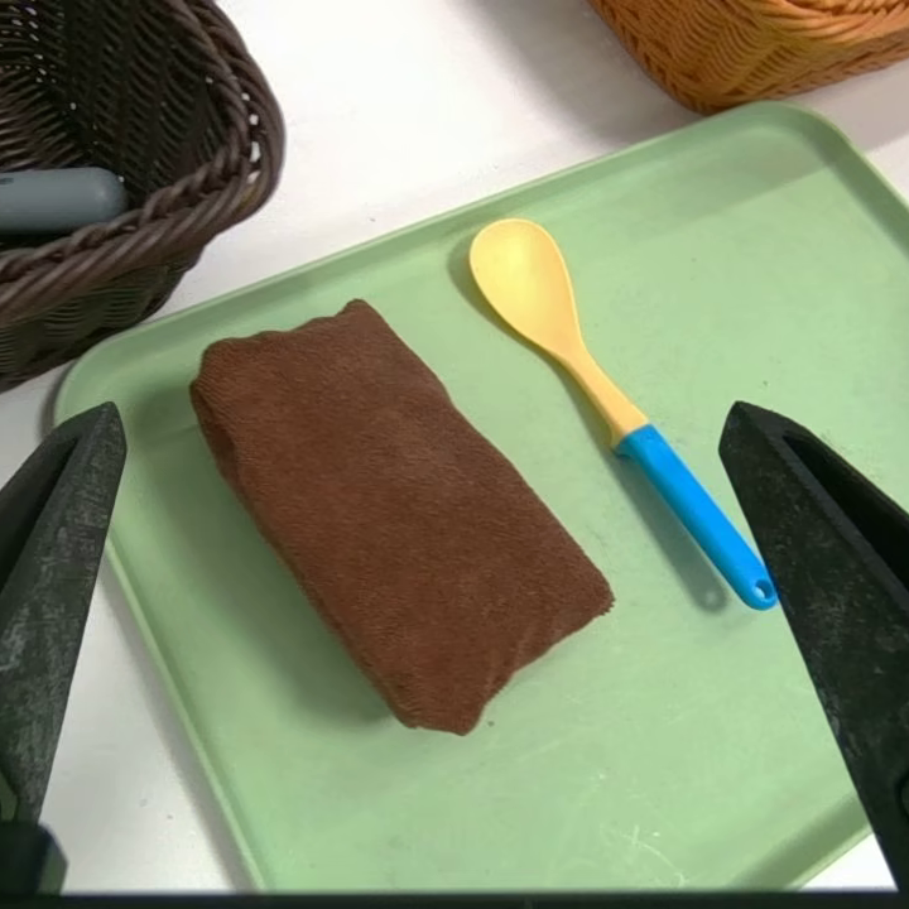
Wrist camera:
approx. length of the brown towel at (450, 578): 12.8 centimeters
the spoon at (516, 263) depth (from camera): 34.3 centimeters
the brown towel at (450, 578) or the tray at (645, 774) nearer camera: The brown towel
